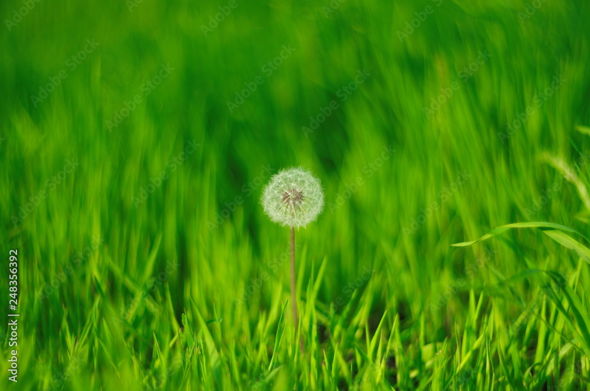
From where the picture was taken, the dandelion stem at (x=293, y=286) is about 49.2 centimetres away.
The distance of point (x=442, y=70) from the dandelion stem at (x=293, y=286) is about 32.9 centimetres.
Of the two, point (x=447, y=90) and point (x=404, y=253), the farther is point (x=447, y=90).
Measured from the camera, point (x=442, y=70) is 72.0 centimetres away.
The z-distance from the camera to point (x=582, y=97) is 68.6 centimetres.
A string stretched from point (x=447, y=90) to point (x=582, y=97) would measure 12.6 centimetres.
